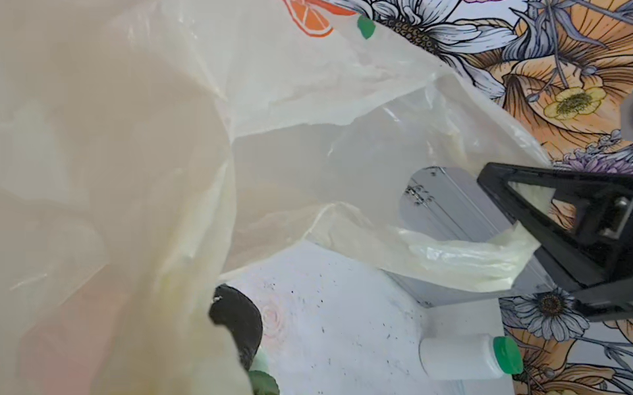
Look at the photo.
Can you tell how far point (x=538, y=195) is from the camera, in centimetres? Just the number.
34.9

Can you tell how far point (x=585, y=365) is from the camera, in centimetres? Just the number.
94.8

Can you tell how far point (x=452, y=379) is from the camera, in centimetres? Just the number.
75.7

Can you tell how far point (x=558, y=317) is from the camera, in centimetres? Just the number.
100.1

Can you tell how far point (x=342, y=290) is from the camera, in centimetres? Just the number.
60.9

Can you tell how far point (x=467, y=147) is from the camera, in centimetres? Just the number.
34.5

